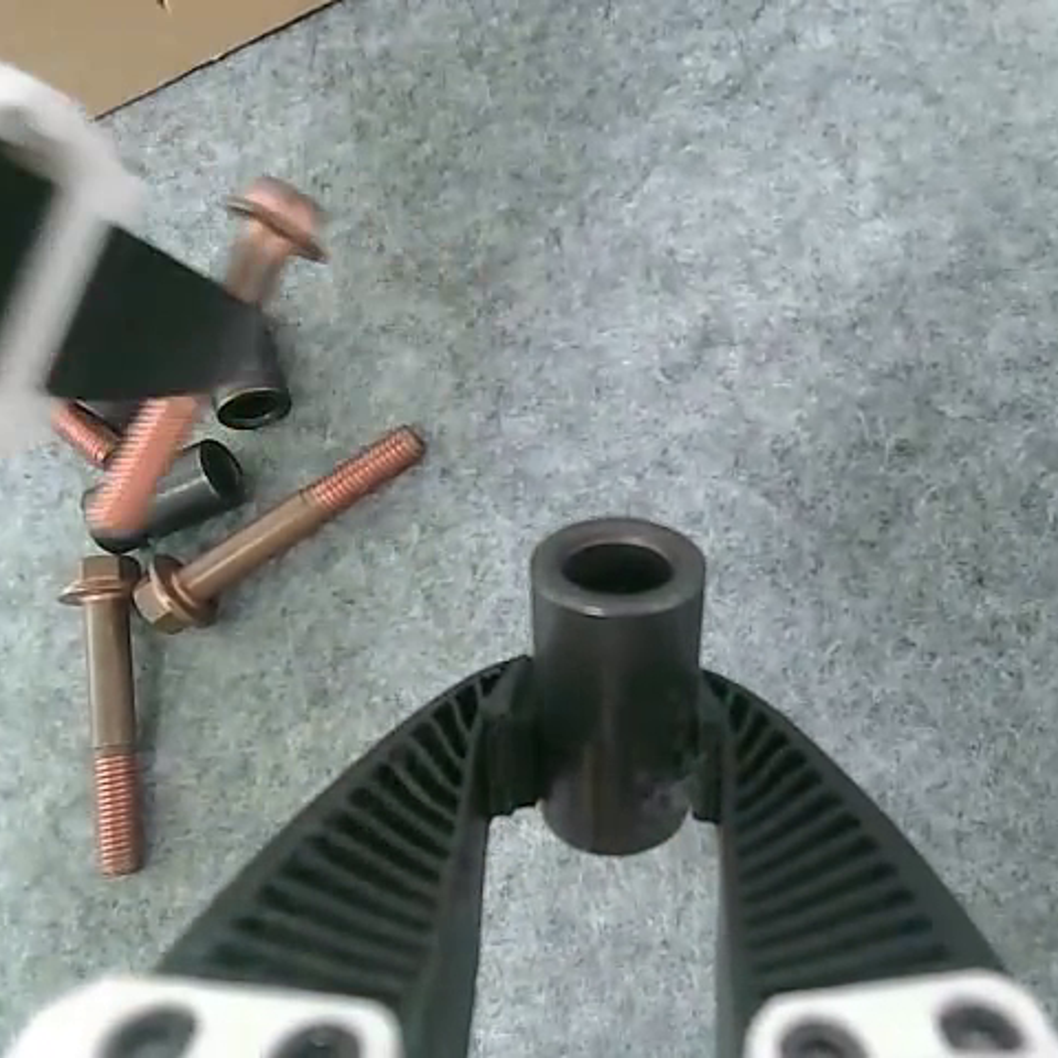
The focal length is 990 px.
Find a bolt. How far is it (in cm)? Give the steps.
Position in the image: (104, 583)
Edges: (100, 556), (102, 871)
Span in pixels = √((102 − 100)² + (871 − 556)²) = 315 px
Physical span ≈ 7.3 cm
Distance from the camera = focal length × physical span / span in pixels = 990 × 7.3 / 315 = 22.9 cm
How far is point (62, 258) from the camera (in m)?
0.123
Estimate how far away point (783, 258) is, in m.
0.237
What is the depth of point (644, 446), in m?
0.233
